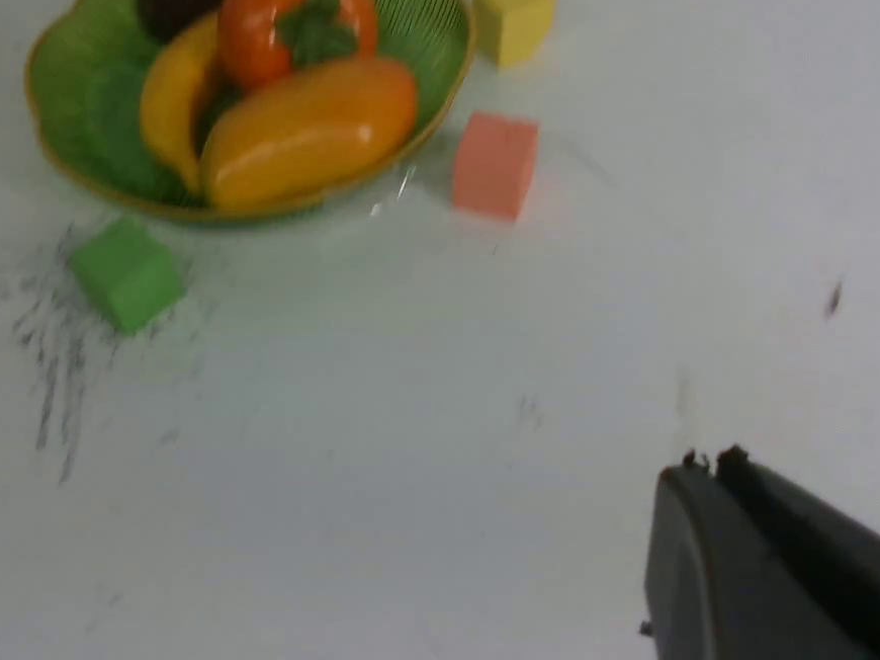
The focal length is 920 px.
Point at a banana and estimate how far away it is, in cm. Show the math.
Location: (183, 79)
Edges: (141, 92), (208, 105)
Apparent size = sqrt((208 - 141)**2 + (105 - 92)**2) = 68 px
Actual size ~ 3.6 cm
Depth = focal length * actual size / apparent size = 920 * 3.6 / 68 = 48.7 cm
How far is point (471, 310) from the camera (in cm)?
44.4
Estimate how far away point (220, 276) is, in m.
0.472
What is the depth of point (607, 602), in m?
0.353
